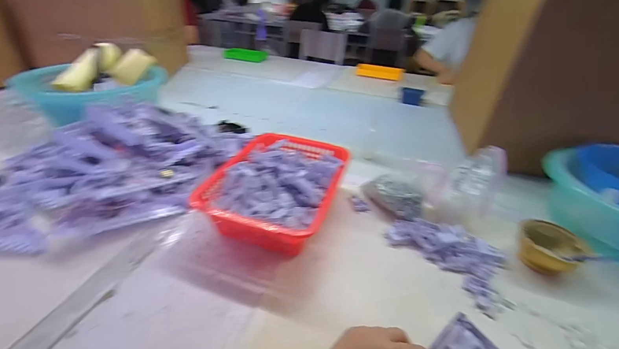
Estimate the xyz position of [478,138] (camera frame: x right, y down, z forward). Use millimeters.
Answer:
(492, -105, 810)

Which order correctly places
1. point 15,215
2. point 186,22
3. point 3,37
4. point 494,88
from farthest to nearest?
point 186,22 > point 3,37 > point 494,88 > point 15,215

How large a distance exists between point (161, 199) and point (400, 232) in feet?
1.549

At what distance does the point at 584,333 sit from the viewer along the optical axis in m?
0.388

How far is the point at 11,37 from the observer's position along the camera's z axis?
3.435ft

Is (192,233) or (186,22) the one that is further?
(186,22)

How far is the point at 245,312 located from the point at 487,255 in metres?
0.411

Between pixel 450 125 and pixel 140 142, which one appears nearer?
pixel 140 142

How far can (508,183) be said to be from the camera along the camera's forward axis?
650 millimetres

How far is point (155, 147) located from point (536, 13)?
89.2cm

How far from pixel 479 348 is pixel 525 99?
114.2 cm

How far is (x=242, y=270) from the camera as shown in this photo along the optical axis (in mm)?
453

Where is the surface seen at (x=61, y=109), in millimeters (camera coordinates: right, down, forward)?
(-665, -175, 745)

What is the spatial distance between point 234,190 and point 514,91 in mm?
1282

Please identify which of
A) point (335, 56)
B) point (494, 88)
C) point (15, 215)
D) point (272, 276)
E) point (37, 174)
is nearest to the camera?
point (272, 276)

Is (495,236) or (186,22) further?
(186,22)

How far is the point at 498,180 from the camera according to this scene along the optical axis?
62.4 centimetres

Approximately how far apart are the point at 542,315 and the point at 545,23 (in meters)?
0.955

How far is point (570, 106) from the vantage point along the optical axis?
898 mm

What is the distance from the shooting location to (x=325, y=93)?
48.33 inches

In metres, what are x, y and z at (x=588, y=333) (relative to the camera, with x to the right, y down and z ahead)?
(0.390, 0.221, 0.387)

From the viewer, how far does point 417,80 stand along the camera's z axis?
1443 mm

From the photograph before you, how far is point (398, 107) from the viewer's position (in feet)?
3.773
